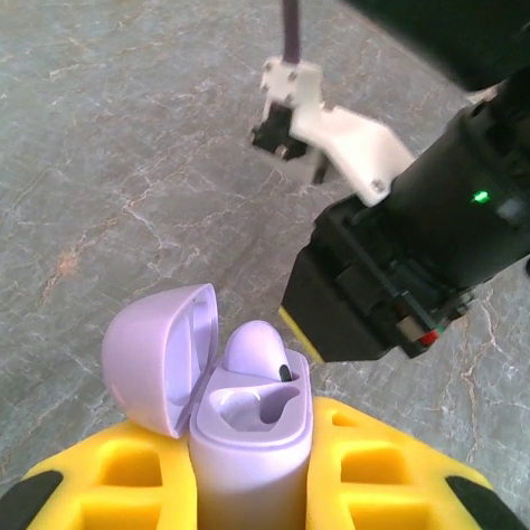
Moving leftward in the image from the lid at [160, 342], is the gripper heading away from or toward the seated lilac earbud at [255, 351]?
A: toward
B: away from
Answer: B
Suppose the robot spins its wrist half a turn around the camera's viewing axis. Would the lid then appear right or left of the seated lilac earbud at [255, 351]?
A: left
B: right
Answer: B
